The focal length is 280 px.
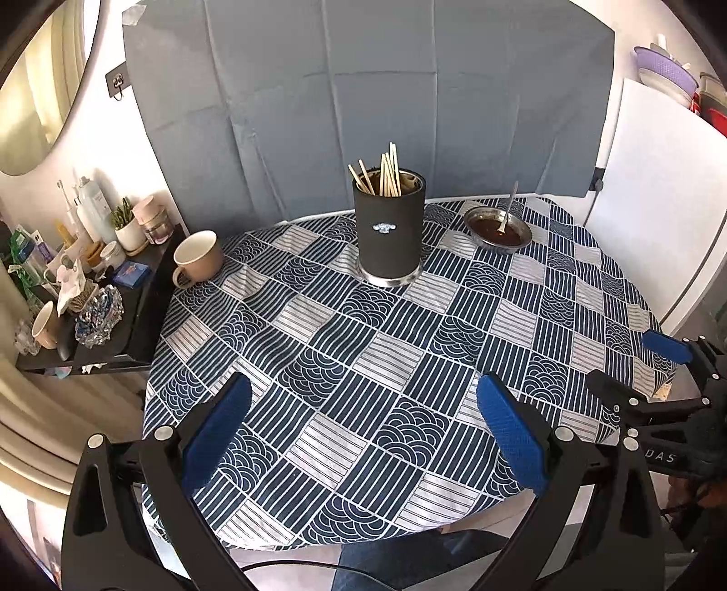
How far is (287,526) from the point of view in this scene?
231 millimetres

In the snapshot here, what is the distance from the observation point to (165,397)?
33.6cm

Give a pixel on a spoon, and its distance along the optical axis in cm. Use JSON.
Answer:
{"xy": [509, 206], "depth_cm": 53.9}

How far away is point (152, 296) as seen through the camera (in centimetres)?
41.1

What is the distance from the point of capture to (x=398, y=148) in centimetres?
52.1

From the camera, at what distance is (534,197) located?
65.0 cm

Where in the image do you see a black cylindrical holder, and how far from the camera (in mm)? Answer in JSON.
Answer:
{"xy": [389, 227], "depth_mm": 385}

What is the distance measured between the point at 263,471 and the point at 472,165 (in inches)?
27.75

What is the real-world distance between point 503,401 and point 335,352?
0.311m

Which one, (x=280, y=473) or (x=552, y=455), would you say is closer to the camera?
(x=552, y=455)

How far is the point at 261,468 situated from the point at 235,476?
0.039m

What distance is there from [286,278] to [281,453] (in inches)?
11.70

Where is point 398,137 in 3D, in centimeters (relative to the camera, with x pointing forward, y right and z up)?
(50.2, 6.8, 32.0)

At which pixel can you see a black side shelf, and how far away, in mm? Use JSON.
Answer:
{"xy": [142, 322], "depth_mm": 372}

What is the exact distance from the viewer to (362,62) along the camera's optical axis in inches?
14.76

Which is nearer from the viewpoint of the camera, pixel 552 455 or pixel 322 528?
pixel 552 455

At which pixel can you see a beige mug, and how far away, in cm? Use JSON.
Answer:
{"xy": [198, 257], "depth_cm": 44.7}

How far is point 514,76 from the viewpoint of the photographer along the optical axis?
400 millimetres

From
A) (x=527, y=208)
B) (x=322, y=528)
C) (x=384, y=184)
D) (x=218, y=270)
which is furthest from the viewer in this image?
(x=527, y=208)

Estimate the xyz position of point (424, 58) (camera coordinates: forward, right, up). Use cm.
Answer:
(37.6, 11.1, 44.3)

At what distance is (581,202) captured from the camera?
27.32 inches
